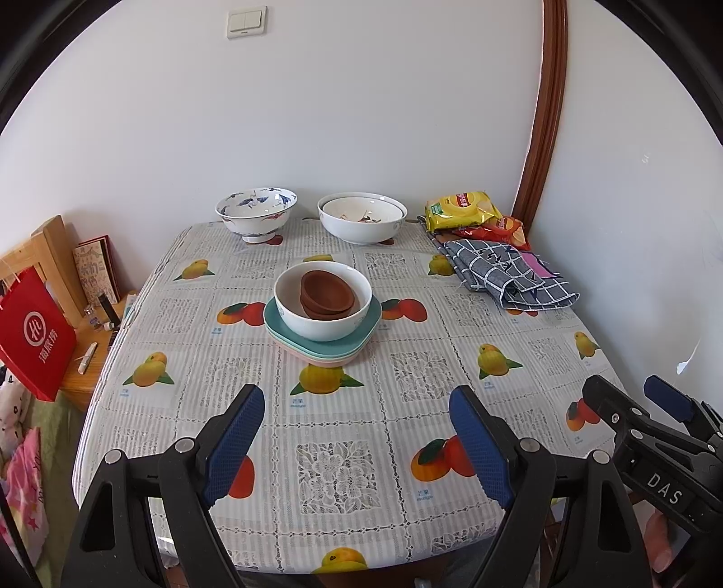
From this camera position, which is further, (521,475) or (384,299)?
(384,299)

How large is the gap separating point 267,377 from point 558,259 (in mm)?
792

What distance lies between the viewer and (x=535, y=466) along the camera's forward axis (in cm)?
6.3

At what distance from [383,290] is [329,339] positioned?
0.180 meters

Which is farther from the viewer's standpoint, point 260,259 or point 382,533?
point 260,259

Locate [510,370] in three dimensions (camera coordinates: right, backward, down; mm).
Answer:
(226, -359, 81)

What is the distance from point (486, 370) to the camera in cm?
35.8

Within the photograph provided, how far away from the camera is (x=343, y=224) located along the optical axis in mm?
513

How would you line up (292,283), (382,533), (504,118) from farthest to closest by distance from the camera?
(504,118)
(292,283)
(382,533)

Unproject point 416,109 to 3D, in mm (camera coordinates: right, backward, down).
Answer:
(146, -534, -504)

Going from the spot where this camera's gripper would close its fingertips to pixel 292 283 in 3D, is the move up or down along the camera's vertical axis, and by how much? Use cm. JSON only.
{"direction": "up", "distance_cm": 7.6}

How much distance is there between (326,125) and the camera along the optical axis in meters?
0.539

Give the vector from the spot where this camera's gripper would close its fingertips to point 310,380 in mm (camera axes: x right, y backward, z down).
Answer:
(-57, -199, 44)

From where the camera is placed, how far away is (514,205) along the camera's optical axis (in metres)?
0.740

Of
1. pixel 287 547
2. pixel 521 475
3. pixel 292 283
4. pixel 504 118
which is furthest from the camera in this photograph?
pixel 504 118

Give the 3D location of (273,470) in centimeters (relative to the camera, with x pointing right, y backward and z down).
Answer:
(-8.5, -24.1, 15.6)

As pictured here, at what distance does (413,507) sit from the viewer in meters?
0.224

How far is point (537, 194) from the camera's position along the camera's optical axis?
656mm

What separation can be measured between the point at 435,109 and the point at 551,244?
499 mm

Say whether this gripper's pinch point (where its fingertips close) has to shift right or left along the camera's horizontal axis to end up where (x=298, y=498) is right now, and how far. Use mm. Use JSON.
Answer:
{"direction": "left", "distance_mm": 57}

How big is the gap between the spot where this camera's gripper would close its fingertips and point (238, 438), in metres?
0.061

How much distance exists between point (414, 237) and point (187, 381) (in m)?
0.551

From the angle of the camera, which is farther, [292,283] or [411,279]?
[411,279]

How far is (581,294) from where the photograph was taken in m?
0.561

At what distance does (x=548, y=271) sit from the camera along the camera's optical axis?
0.514 metres

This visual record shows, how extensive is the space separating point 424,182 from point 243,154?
46.7 cm

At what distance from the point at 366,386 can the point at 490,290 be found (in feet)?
0.924
